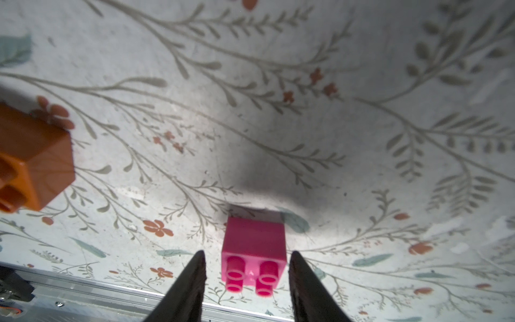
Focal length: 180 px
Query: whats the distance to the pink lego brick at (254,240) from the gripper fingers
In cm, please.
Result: 1.3 cm
